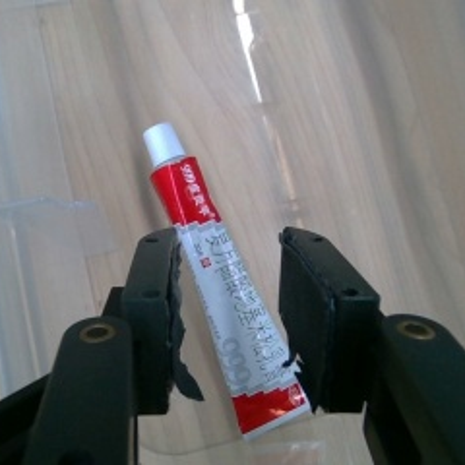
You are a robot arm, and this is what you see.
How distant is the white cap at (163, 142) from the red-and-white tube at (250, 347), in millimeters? About 88 millimeters, straight-line.
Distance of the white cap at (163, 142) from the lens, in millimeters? Close to 173 millimeters.
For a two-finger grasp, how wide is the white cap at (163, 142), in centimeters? Close to 1.3 centimeters.
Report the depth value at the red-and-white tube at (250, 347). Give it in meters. About 0.157 meters.
